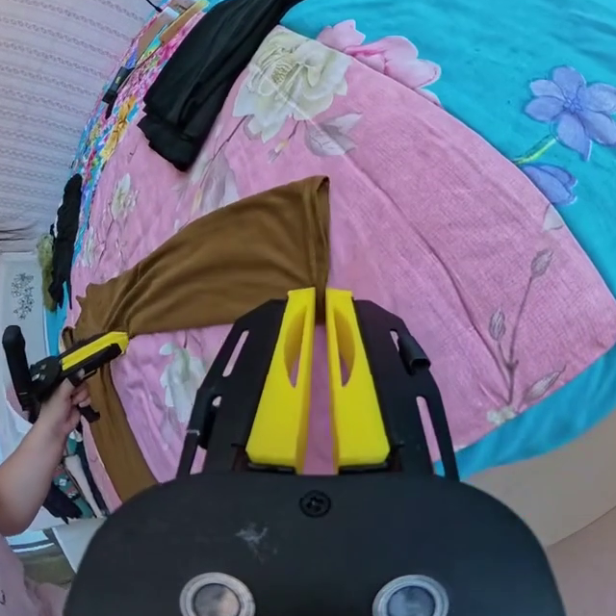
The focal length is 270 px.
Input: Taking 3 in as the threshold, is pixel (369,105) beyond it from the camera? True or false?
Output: true
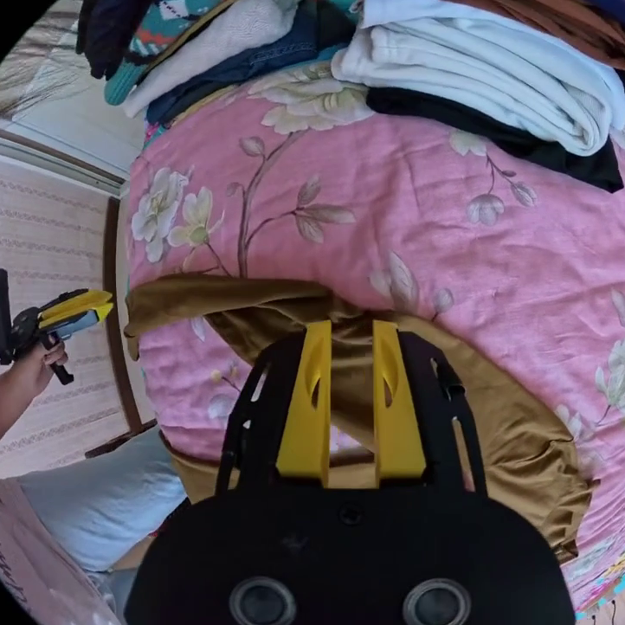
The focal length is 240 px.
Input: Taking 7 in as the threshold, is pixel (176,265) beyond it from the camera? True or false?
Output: true
